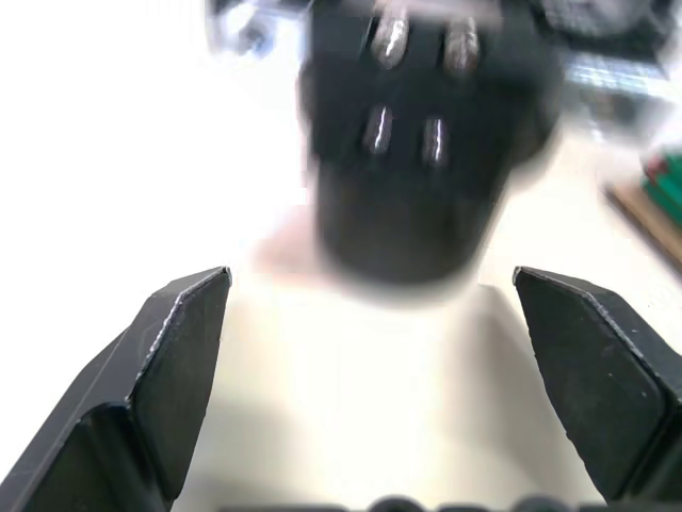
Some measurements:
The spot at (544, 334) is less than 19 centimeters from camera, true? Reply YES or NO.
YES
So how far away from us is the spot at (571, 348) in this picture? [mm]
77 millimeters
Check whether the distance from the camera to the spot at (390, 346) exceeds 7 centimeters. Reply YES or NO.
YES
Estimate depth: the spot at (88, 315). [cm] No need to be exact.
10 centimeters
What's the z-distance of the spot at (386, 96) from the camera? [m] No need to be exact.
0.07 meters
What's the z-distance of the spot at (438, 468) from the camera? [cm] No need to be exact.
8 centimeters
